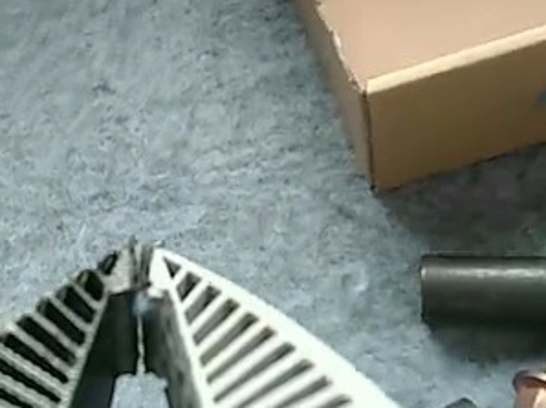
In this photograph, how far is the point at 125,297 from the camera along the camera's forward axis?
0.377 ft

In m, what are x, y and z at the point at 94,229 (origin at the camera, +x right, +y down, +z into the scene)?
(-0.057, 0.008, 0.260)

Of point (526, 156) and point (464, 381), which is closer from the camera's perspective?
point (464, 381)

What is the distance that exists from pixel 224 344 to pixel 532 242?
6.04 inches

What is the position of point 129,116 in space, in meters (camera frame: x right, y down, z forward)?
(-0.049, -0.030, 0.278)

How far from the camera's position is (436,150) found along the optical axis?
234 millimetres

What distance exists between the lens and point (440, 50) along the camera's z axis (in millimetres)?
266

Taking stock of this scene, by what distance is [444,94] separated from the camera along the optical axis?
0.21 metres

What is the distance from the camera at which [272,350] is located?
10.0cm

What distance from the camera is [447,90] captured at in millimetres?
209

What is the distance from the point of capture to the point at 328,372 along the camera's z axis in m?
0.10

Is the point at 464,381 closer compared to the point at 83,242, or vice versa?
the point at 464,381

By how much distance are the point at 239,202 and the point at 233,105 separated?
37 mm

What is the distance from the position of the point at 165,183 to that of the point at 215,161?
0.02m

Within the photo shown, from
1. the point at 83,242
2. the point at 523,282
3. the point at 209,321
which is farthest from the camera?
the point at 83,242

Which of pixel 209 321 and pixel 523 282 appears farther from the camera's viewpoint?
pixel 523 282

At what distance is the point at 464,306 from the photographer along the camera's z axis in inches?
8.55

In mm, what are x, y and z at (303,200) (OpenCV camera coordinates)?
(9, -1, 253)

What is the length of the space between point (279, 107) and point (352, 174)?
0.04 metres

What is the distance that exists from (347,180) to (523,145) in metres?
0.05

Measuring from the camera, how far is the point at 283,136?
0.27m

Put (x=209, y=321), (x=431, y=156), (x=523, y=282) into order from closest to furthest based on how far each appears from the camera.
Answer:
(x=209, y=321), (x=523, y=282), (x=431, y=156)
